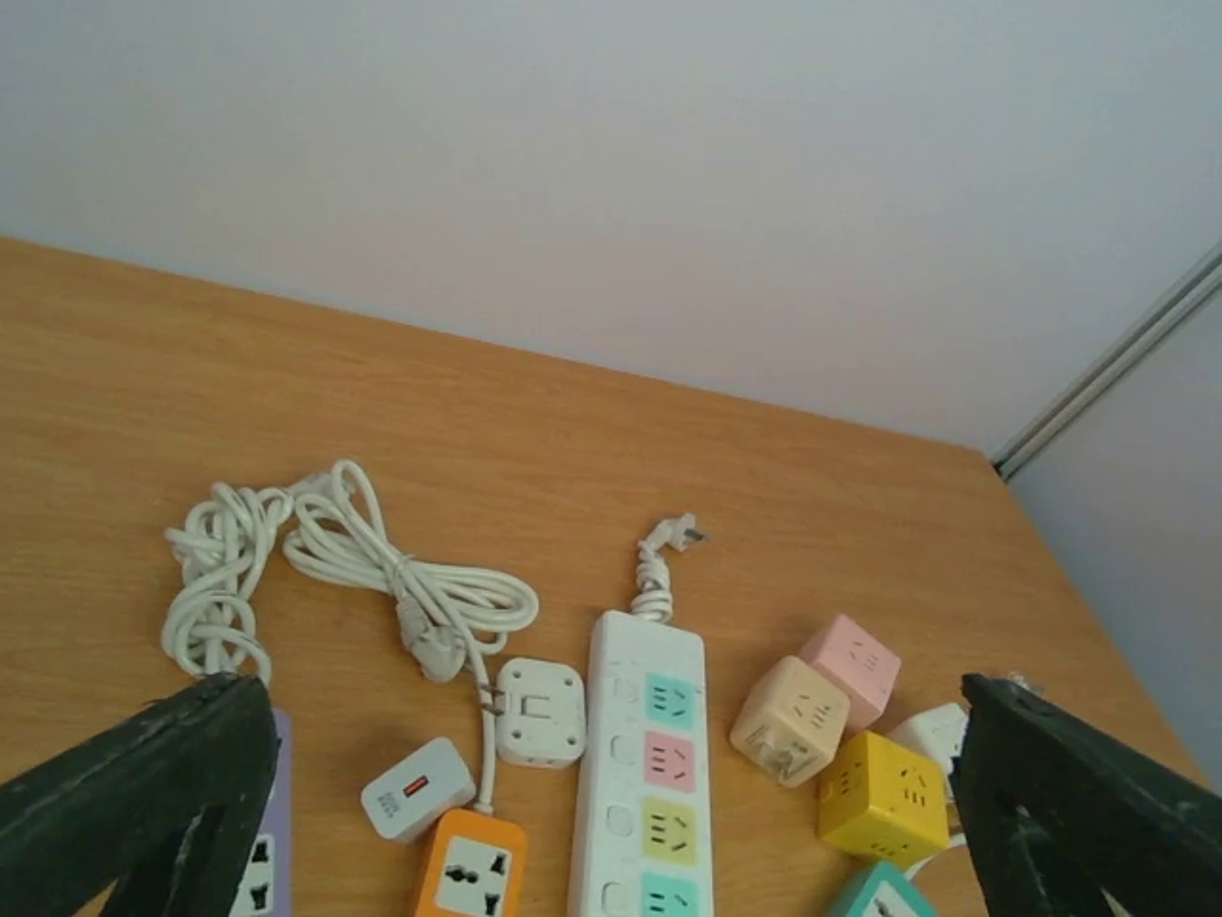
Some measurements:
Would 'it's to the left of the white square adapter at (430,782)' be a correct hint for locating the cube at (842,650) in this photo?
no
Applying a synthetic depth-of-field filter focused right near the lens, which would lose more detail, the white square adapter or the cube at (842,650)?
the cube
Which has fewer pixel columns between it and the image's right edge: the white square adapter or the cube at (842,650)?
the cube
Rebuilding this photo as paper cutout layers, should the cube at (842,650) be placed in front of the white square adapter?
no
